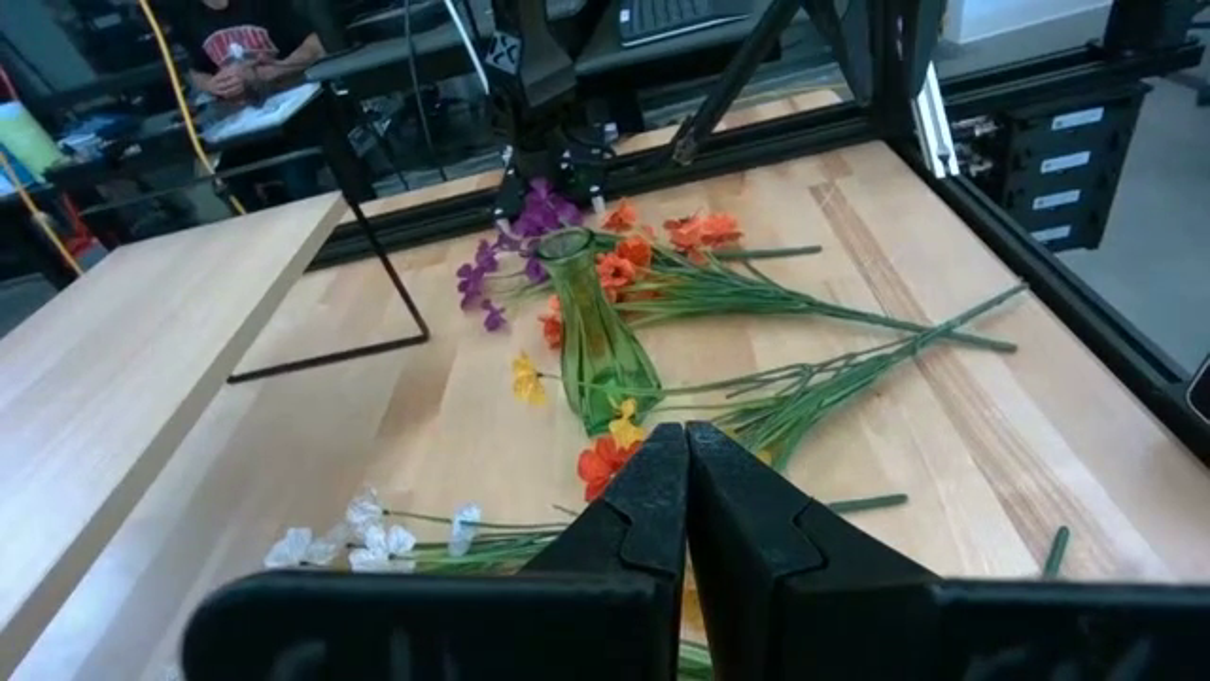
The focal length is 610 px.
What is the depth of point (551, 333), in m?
0.494
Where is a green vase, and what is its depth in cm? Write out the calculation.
Location: (607, 362)
Edge pixels: (544, 239), (619, 402)
Span in pixels = sqrt((619 - 544)**2 + (402 - 239)**2) = 179 px
Real span ~ 11.2 cm
Depth = focal length * real span / span in pixels = 610 * 11.2 / 179 = 38.2 cm
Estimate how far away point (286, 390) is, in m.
0.542
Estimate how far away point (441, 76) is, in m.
0.984
